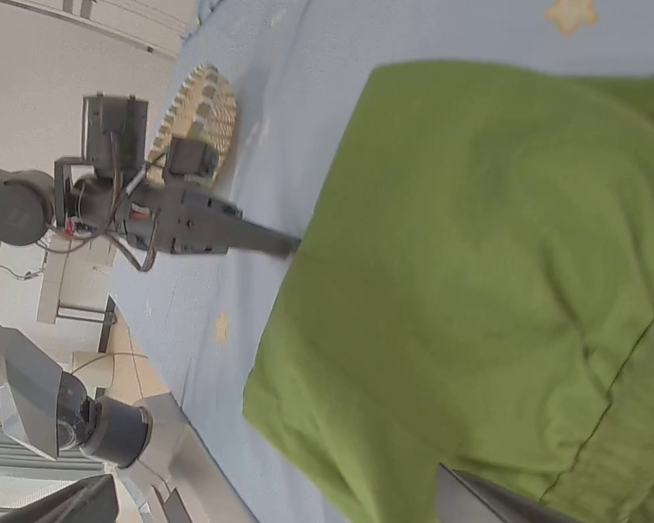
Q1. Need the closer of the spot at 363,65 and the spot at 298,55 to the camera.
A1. the spot at 363,65

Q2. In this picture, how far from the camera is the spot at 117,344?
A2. 118.6 inches.

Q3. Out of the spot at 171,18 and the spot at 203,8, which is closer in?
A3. The spot at 203,8 sits closer.

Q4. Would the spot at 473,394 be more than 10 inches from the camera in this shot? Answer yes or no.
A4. no

